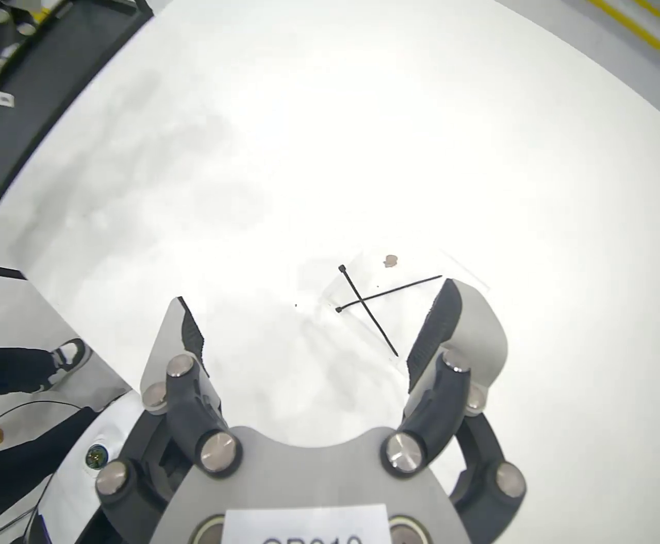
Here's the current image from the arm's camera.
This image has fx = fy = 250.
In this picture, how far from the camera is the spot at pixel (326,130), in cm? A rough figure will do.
approximately 27 cm
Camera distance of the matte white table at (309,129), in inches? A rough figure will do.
approximately 10 in
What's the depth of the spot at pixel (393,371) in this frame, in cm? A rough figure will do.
approximately 22 cm
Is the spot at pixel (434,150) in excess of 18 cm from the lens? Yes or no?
yes
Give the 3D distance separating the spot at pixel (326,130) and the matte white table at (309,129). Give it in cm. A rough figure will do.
approximately 2 cm
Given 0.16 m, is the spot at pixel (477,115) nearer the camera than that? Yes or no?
no
